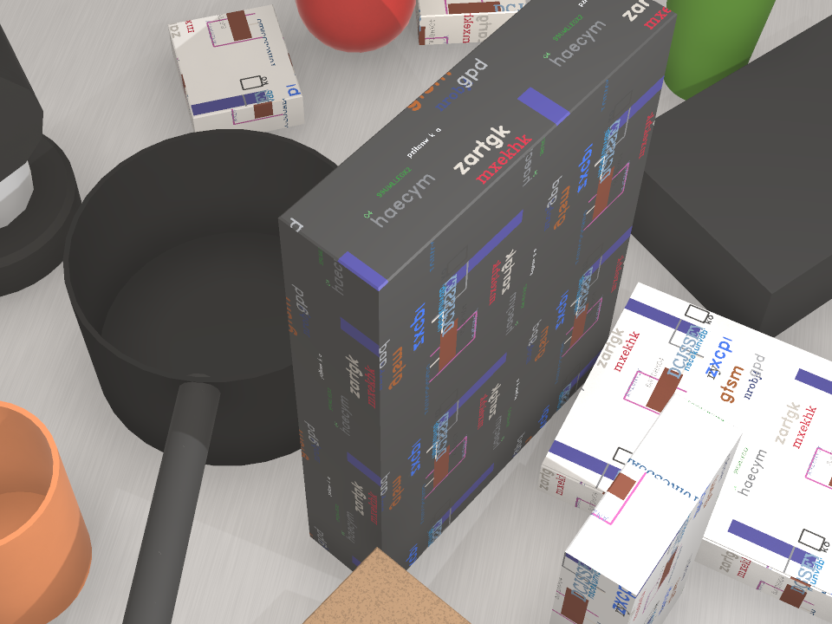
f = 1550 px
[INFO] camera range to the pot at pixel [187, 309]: 0.928 m.
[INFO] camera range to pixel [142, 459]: 0.876 m.
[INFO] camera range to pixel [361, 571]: 0.738 m.
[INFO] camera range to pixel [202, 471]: 0.765 m.
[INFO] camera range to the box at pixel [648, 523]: 0.660 m.
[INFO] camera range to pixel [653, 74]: 0.696 m.
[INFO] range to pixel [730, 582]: 0.838 m.
